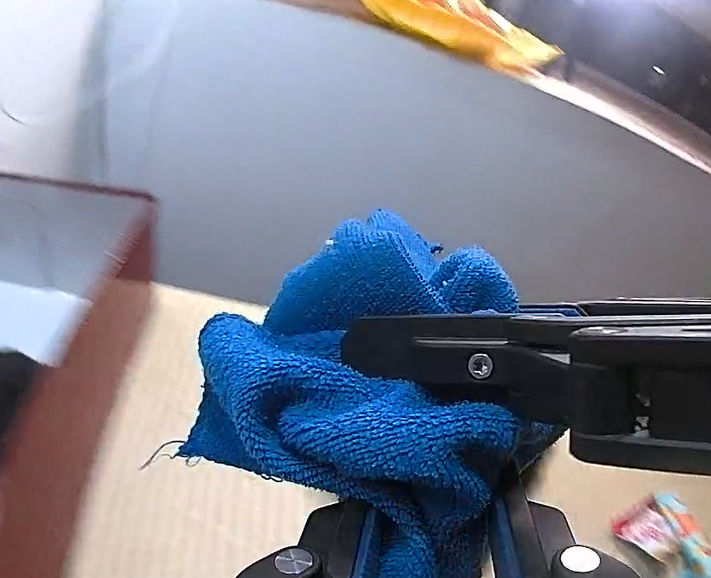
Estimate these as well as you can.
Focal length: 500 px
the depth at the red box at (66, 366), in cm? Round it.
Close to 20 cm.
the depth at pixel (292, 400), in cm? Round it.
Close to 11 cm.
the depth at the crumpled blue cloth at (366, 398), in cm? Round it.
Close to 11 cm.
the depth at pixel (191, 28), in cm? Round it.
Close to 55 cm.
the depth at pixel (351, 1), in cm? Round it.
Close to 73 cm.
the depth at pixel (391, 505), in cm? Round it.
Close to 9 cm.
